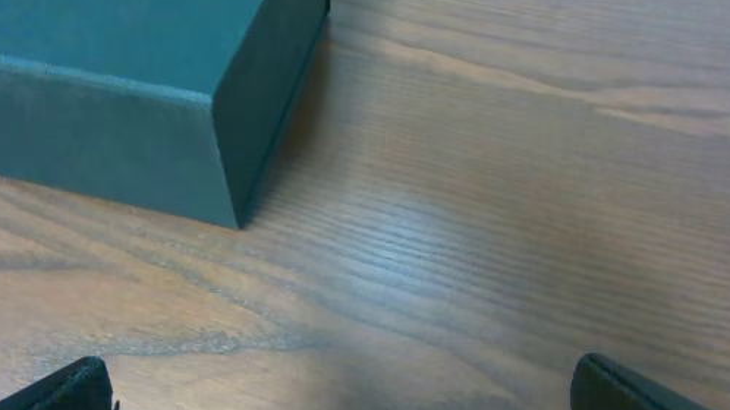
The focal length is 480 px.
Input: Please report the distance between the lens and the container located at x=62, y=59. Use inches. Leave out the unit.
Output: 6
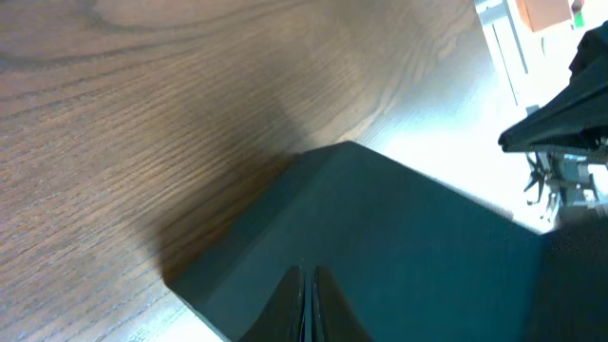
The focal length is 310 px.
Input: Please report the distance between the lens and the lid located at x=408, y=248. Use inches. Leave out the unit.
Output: 9
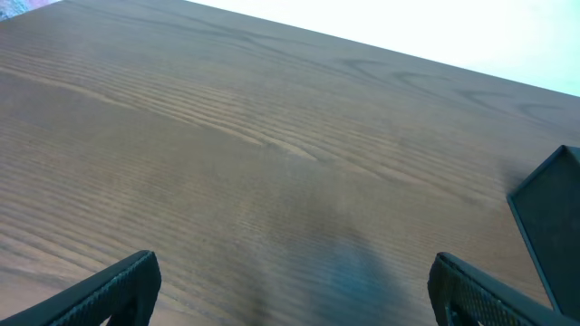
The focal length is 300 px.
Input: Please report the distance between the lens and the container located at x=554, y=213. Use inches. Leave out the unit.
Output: 10
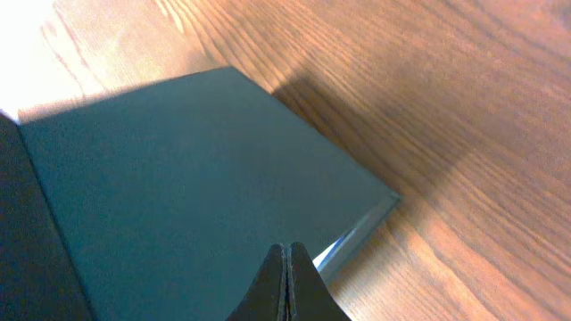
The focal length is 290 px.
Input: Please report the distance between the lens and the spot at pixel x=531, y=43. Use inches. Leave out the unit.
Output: 10
